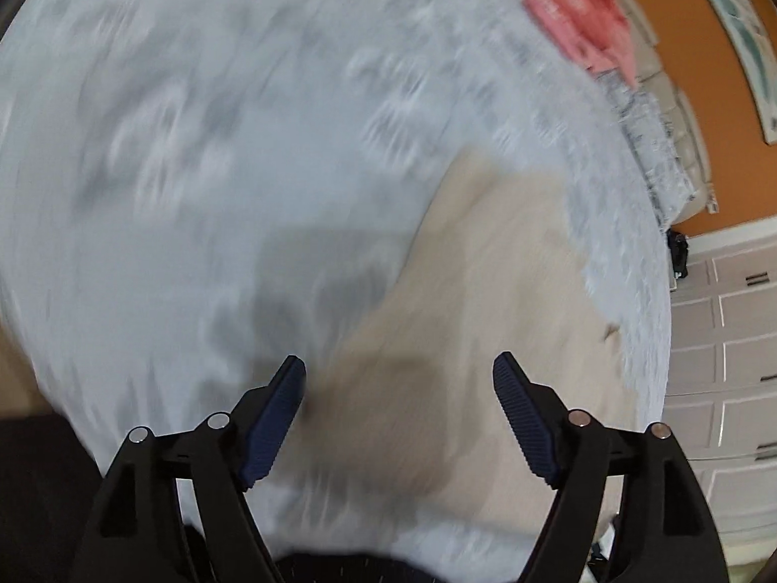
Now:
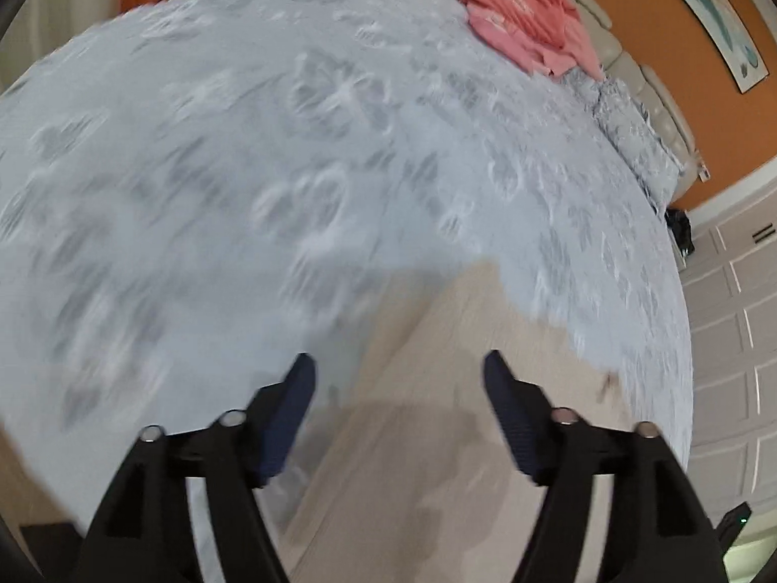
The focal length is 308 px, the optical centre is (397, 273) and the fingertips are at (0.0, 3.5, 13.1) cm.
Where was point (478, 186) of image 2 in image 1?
[522, 125]
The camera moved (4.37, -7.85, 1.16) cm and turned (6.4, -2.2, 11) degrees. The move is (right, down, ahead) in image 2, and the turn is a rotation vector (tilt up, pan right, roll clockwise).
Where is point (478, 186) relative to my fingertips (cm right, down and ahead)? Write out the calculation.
Match in image 1: (522, 125)
Lens distortion: too large to triangulate
Depth by eye ≈ 33.3 cm
Right of the camera ≈ 9.2 cm
Down from the camera ≈ -9.9 cm
From the fingertips = (right, down, depth) − fingertips = (9.2, -9.9, 33.3) − (0.0, 3.5, 13.1) = (9.2, -13.4, 20.2) cm
Would the fingertips close on that exact spot? no
